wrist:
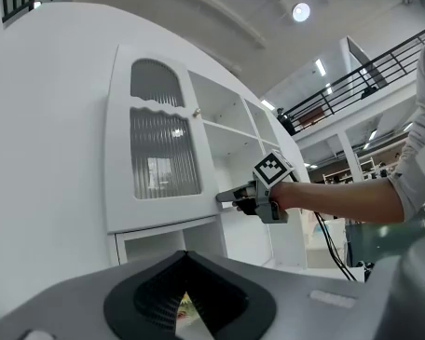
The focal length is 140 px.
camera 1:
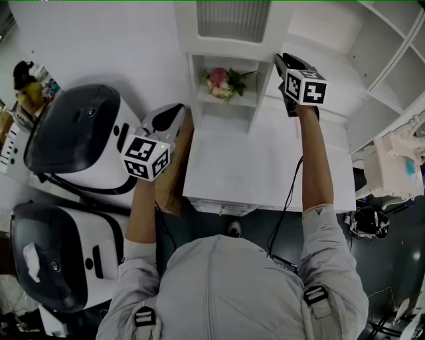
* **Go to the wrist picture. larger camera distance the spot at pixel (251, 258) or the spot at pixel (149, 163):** the spot at pixel (251, 258)
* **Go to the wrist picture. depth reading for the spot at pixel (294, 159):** 1974 mm
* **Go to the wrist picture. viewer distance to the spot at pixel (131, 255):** 375 mm
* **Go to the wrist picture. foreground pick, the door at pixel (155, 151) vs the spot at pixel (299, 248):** the door at pixel (155, 151)
